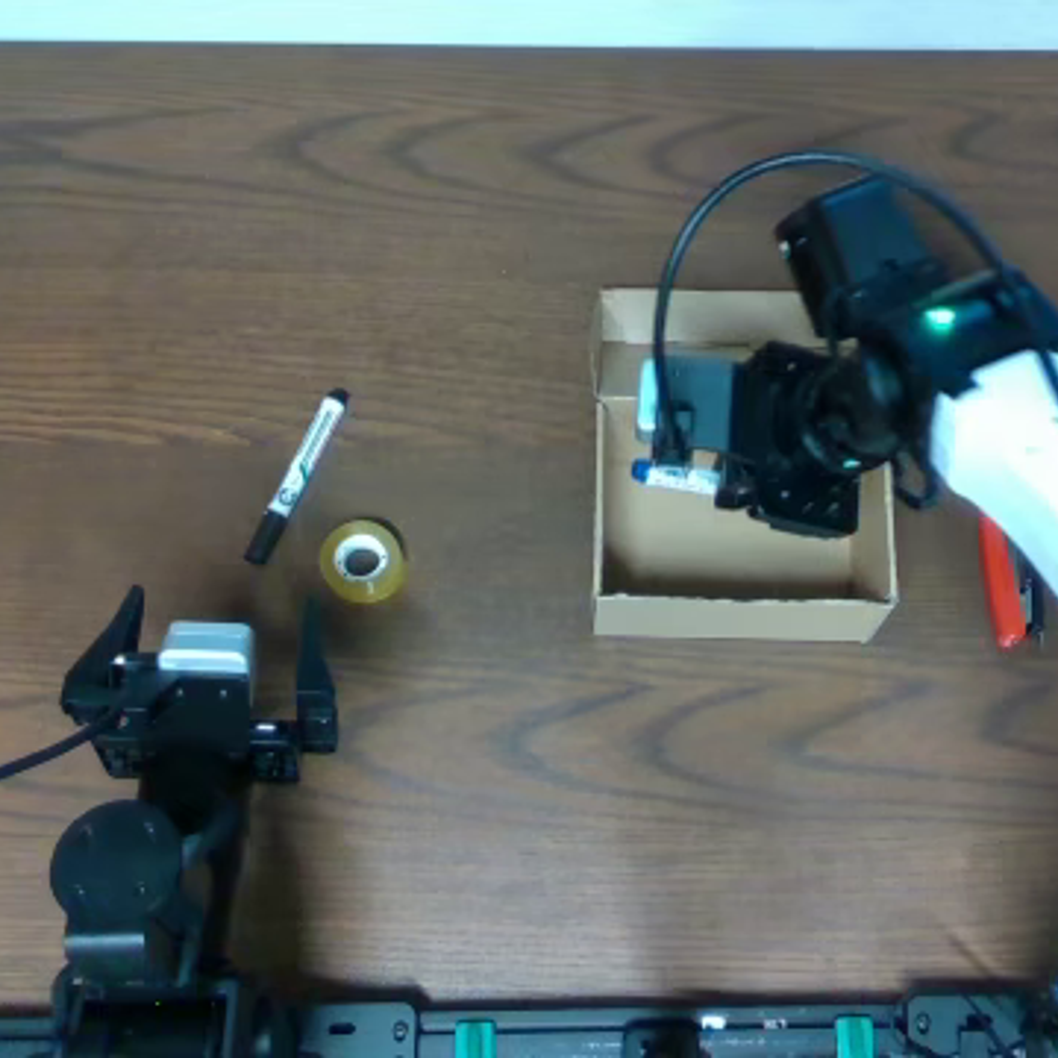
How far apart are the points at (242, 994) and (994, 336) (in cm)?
46.6
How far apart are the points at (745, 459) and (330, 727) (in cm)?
26.9
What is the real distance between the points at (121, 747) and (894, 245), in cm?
46.4
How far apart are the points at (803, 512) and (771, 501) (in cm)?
2.1
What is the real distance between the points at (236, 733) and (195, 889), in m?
0.099
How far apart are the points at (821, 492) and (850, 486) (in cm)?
2.1
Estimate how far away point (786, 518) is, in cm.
71.5
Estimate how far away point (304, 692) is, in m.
0.711
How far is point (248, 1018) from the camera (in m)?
0.660
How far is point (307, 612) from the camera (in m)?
0.757
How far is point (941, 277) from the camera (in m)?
0.631
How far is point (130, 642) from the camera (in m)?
0.748
